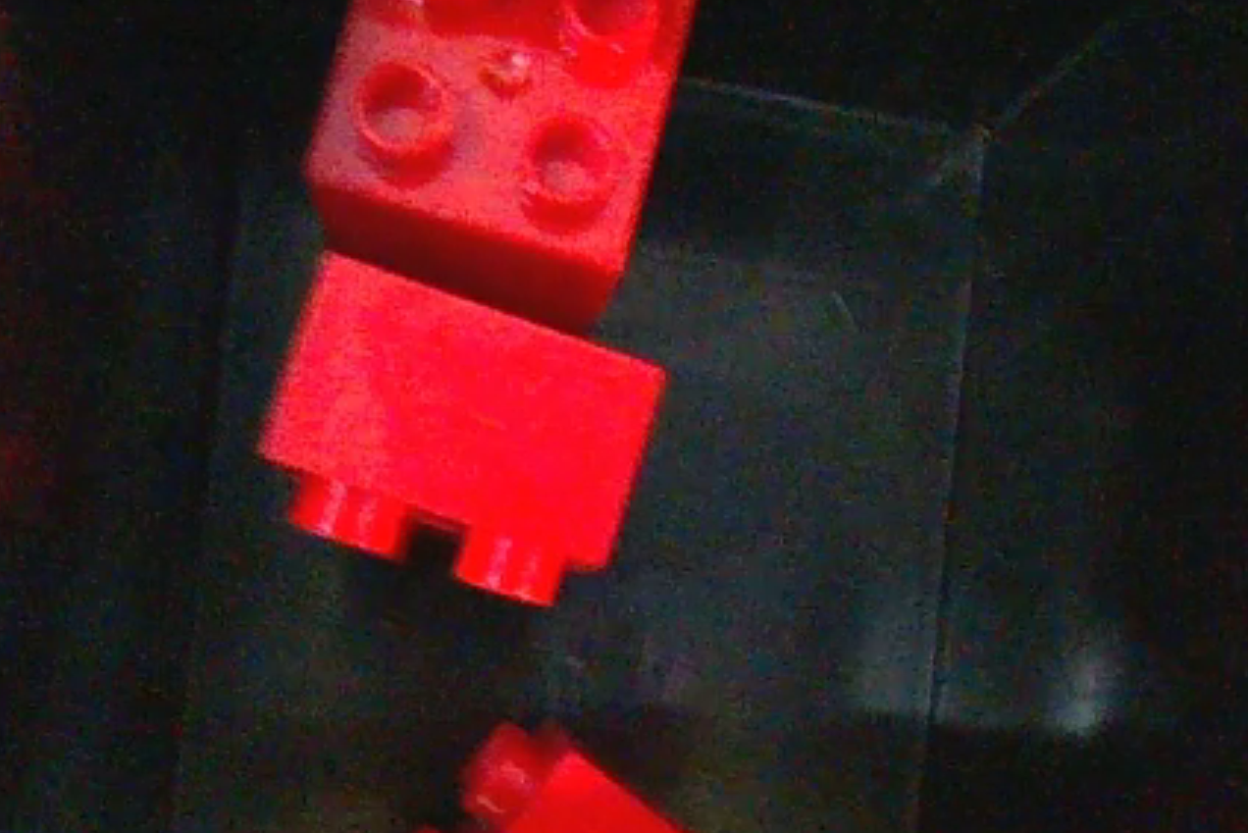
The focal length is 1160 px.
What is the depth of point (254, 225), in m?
0.144
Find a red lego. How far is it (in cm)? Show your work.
Location: (487, 139)
Edges: (338, 62), (655, 153)
Apparent span = sqrt((655 - 338)**2 + (153 - 62)**2) = 330 px
Actual span ~ 3.1 cm
Depth = focal length * actual span / apparent span = 1160 * 3.1 / 330 = 10.9 cm
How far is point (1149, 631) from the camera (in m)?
0.113
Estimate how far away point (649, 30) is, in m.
0.111
